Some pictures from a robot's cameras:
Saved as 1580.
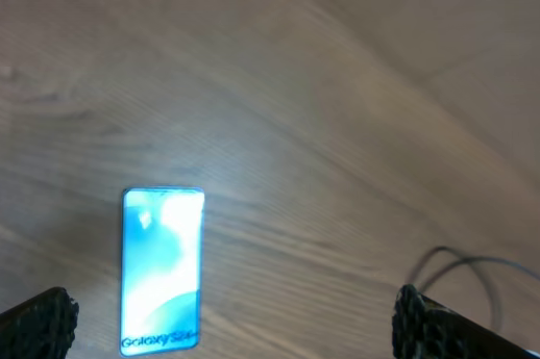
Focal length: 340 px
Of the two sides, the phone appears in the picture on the left.
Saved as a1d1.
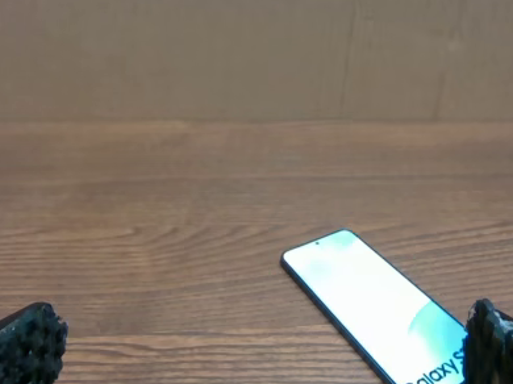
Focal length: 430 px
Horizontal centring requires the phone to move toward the left.
